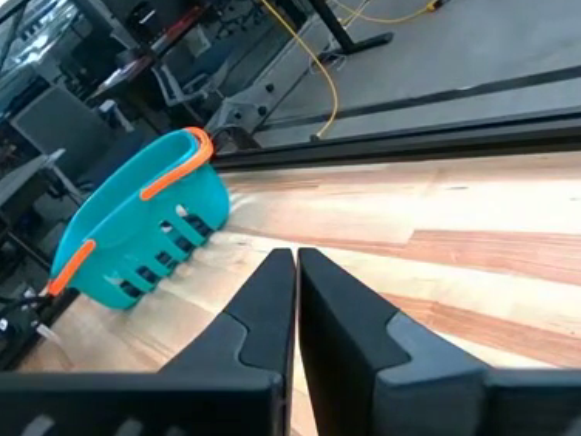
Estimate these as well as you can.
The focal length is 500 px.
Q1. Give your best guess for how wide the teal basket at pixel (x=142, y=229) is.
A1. Probably around 20.0 cm.

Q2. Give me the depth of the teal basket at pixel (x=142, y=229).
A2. About 53.4 cm from the camera.

